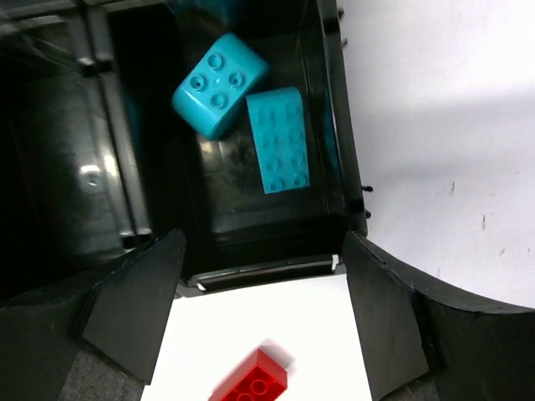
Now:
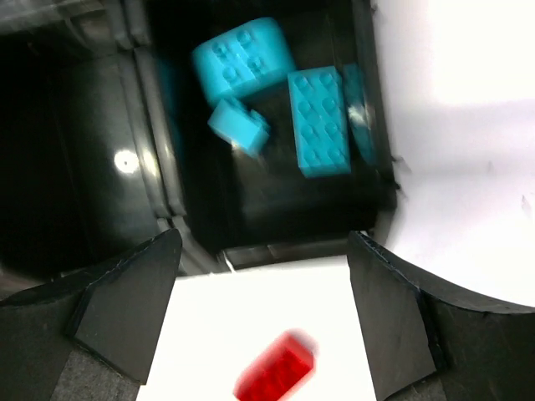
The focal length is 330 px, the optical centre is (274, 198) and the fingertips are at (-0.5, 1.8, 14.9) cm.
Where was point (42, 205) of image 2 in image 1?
out of view
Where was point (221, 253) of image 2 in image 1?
[193, 278]
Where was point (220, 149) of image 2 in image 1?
[189, 167]
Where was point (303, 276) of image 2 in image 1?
[275, 297]
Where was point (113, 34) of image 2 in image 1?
[77, 57]
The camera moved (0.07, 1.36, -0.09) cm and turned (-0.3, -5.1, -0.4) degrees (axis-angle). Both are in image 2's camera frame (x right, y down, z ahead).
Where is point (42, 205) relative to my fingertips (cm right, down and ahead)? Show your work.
Same point in image 1: out of view, so can't triangulate
Estimated depth ~ 23.0 cm
Right of the camera ~ -16.4 cm
Down from the camera ~ 0.5 cm
From the fingertips = (right, down, depth) - fingertips = (-16.4, 0.5, 23.0) - (-0.5, 1.8, 14.9) = (-15.9, -1.3, 8.1) cm
Would the fingertips close on that exact spot? no
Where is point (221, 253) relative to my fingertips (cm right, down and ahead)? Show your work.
Same point in image 1: (193, 278)
Lens distortion: small
Without the rotation = (193, 278) rotated by (0.3, 5.1, 0.4) degrees = (223, 274)
Parallax in y = 274 - 253 = 21 px
Pixels from centre = 274 - 198 = 76 px
Depth = (focal length * move down - pixels from centre * move ahead) / parallax = (330 * 1.36 - 76 * (-0.09)) / 21 = (448.8 - (-6.84)) / 21 = 455.64 / 21 = 21.7 cm
Right of the camera = (x - centre x) * depth / focal length = (221 - 274) * 21.7 / 330 = -3.5 cm
Down from the camera = (y - centre y) * depth / focal length = (253 - 198) * 21.7 / 330 = 3.6 cm
From the fingertips = (right, down, depth) - fingertips = (-3.5, 3.6, 21.7) - (-0.5, 1.8, 14.9) = (-3.0, 1.8, 6.8) cm
Would the fingertips close on that exact spot? no
